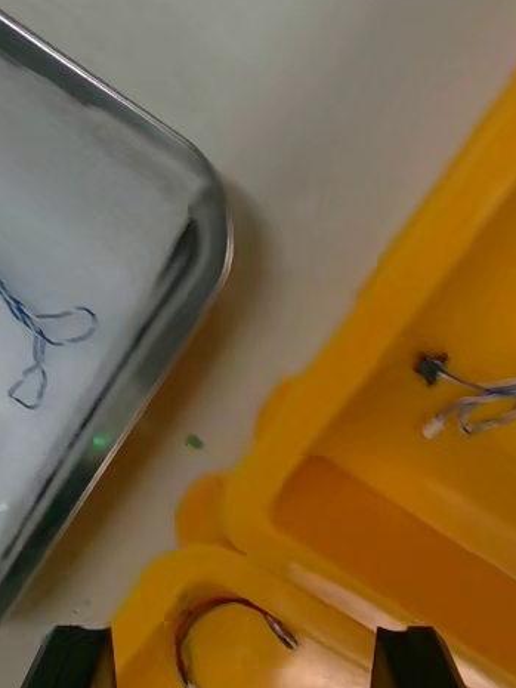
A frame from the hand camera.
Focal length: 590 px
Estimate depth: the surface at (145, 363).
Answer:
8.6 inches
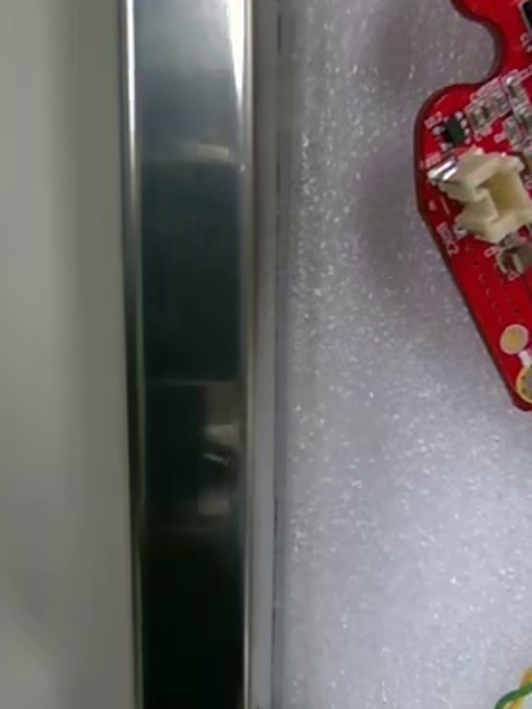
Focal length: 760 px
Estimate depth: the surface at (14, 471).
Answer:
4.2 inches
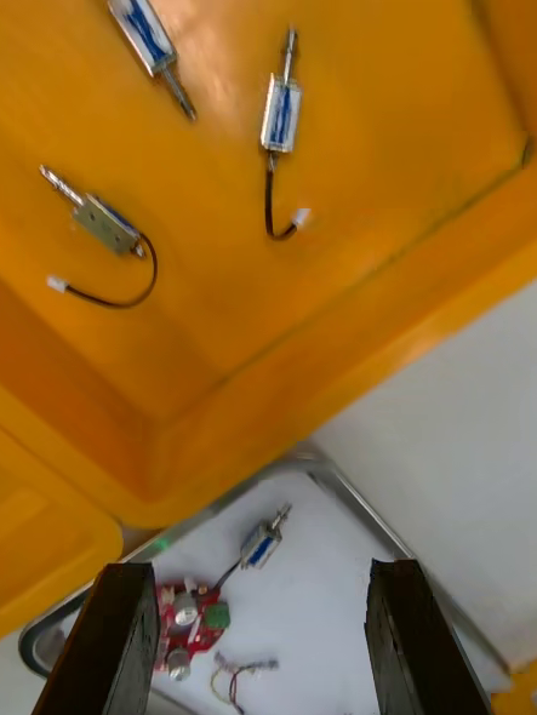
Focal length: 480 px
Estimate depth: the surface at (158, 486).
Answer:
9.8 inches
